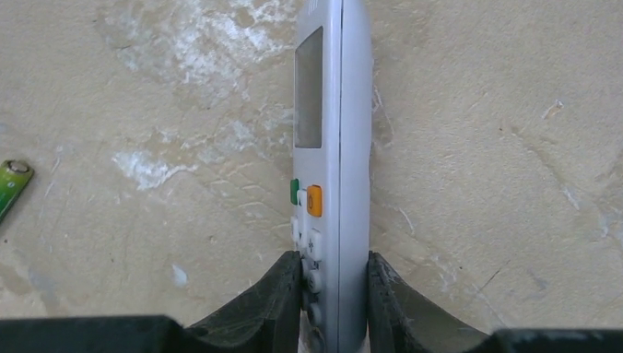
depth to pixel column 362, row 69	120 millimeters.
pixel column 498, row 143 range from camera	158 millimeters.
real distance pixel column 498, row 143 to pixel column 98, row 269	177 millimeters.
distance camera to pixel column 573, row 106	154 millimeters.
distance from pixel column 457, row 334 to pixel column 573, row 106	128 millimeters.
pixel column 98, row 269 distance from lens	177 millimeters.
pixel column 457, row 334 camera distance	70 millimeters.
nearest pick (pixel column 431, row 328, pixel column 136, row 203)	Pixel column 431, row 328.
